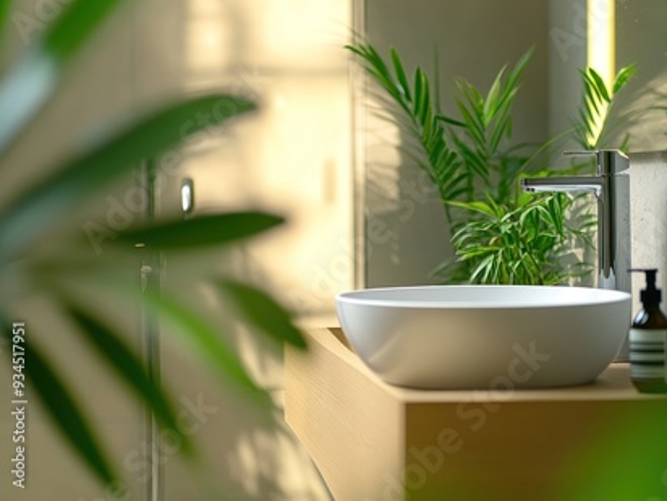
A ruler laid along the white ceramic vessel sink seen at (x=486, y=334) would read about 1.3 feet.
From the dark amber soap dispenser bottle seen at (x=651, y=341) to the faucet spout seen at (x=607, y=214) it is 1.5 feet.
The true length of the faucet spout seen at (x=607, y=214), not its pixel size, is 1.1 feet.
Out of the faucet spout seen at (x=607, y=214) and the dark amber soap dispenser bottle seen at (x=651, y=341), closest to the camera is the dark amber soap dispenser bottle.
